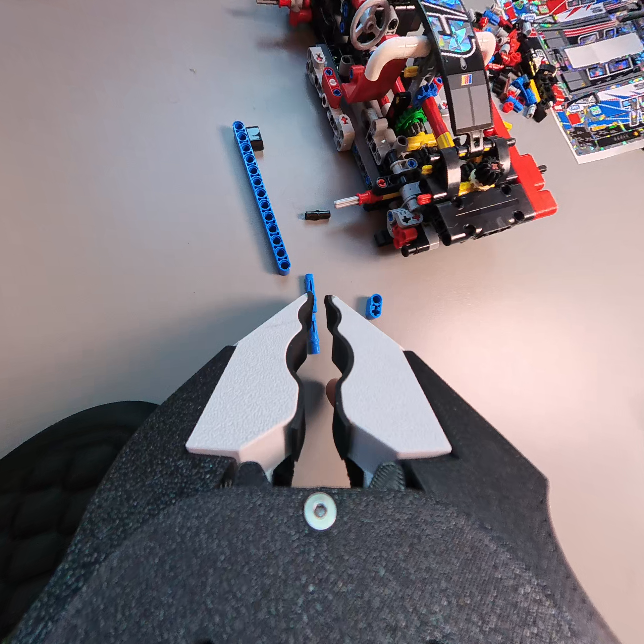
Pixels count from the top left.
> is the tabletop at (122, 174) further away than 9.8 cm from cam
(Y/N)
Y.
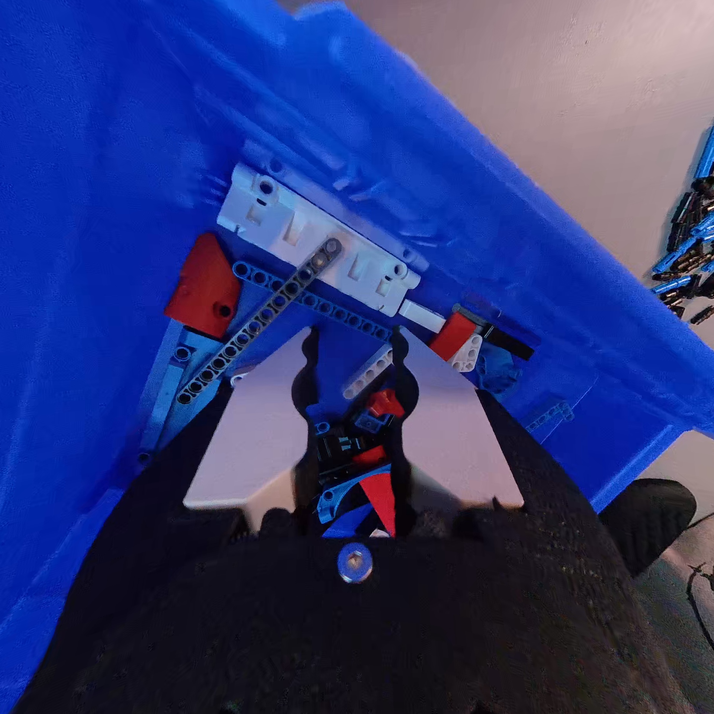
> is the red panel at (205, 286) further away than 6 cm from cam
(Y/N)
Y.
